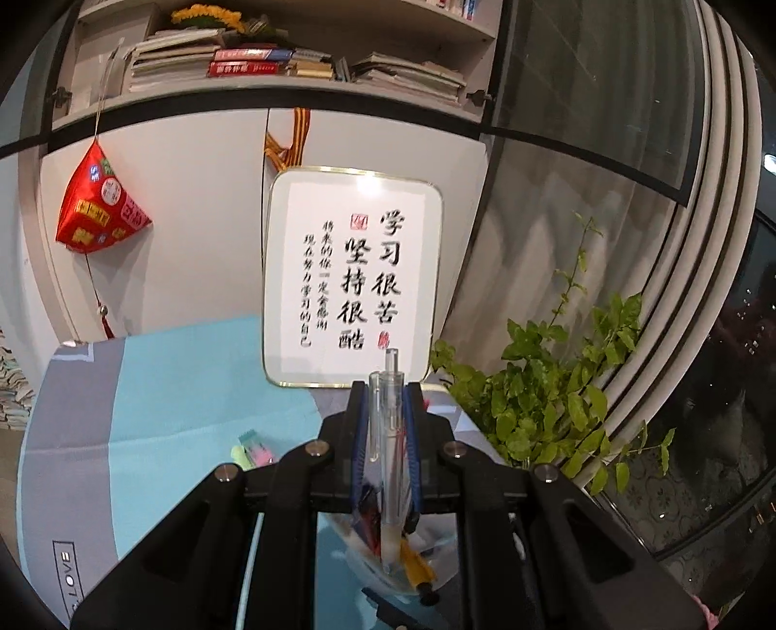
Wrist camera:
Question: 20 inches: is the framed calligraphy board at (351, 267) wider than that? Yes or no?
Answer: no

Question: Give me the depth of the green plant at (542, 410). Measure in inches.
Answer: 20.9 inches from the camera.

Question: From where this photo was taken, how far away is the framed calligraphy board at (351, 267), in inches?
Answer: 12.3 inches, roughly.

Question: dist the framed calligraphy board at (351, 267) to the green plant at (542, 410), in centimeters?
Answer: My estimate is 48.3 centimeters.

